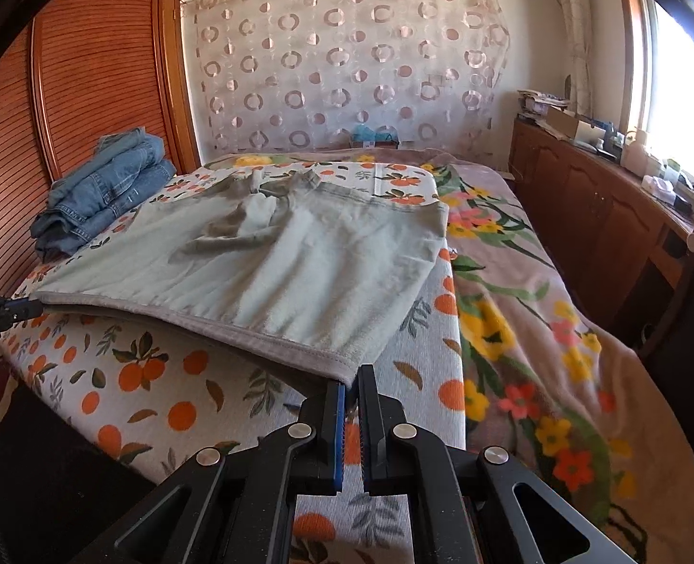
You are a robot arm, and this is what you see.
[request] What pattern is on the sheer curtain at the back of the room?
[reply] Circles and dots
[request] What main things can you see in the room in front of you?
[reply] A pale grey-green cloth, folded denim, a fruit-print sheet, a floral bedspread, a curtain, and a wooden cabinet with clutter on top.
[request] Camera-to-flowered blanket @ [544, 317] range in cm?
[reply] 51.5 cm
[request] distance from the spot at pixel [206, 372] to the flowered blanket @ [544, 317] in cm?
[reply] 60.7 cm
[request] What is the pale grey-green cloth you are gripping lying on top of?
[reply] It is lying on the white sheet printed with oranges and leaves.
